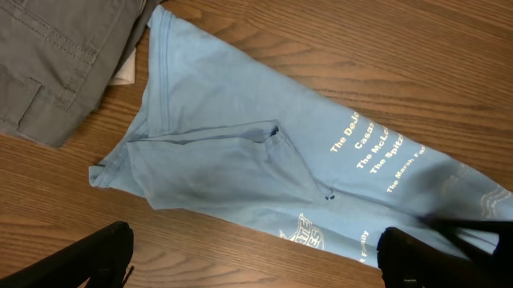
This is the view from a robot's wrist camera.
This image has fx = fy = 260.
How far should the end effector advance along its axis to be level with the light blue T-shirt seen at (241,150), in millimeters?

194 millimeters.

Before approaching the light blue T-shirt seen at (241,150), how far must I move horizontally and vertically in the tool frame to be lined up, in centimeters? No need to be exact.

Left 2 centimeters / down 7 centimeters.

